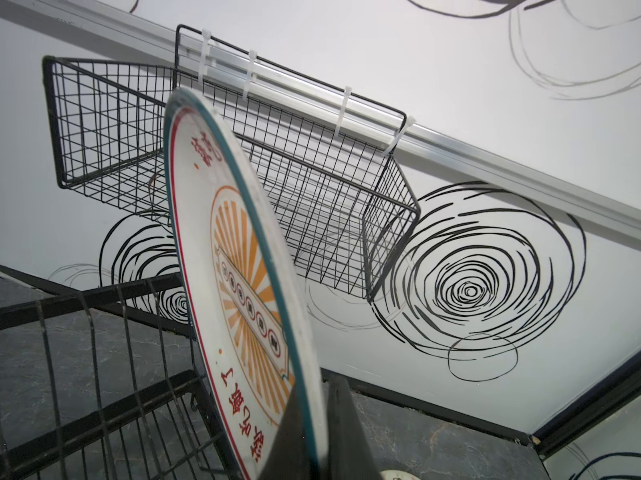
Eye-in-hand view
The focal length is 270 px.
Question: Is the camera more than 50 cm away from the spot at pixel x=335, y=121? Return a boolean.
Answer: false

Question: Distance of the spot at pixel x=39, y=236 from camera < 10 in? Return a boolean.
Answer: false

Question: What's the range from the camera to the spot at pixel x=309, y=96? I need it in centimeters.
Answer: approx. 30.1 cm

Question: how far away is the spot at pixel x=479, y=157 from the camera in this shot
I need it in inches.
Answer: approx. 12.1 in

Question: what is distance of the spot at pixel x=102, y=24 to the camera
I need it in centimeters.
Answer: approx. 29.0 cm

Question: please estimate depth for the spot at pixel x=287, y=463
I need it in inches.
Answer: approx. 2.3 in

